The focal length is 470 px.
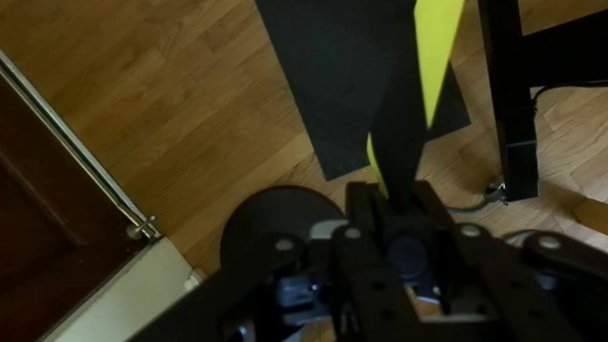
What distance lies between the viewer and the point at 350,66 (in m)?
1.195

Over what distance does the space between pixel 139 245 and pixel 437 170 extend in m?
0.784

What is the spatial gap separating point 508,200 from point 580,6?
52.8cm

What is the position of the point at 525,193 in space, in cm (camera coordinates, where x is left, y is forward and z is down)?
(-52.4, 111.4, 5.3)

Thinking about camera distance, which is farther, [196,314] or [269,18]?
[269,18]

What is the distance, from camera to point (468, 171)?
4.063 ft

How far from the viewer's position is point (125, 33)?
1.178m

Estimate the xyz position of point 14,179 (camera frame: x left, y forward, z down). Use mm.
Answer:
(575, 938, 15)

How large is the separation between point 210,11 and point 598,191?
111.6cm

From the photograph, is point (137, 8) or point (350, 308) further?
point (137, 8)

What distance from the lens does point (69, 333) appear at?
2.392 feet

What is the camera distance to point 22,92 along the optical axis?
1.193m

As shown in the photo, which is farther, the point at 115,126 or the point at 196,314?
the point at 115,126

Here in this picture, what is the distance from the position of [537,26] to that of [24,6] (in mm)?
1291

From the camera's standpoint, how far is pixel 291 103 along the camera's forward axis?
1207 millimetres

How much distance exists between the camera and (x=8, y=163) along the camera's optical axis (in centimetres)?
94.6

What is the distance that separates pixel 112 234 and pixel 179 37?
20.03 inches

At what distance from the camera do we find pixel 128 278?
0.974 metres

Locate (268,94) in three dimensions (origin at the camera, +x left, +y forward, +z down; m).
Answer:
(0.091, 1.203, -0.198)

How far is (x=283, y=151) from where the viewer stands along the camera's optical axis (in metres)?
1.225

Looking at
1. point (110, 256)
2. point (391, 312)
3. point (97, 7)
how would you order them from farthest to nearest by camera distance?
point (97, 7) > point (110, 256) > point (391, 312)

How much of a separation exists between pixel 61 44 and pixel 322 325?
100.6cm

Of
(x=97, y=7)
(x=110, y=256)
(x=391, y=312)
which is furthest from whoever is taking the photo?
(x=97, y=7)
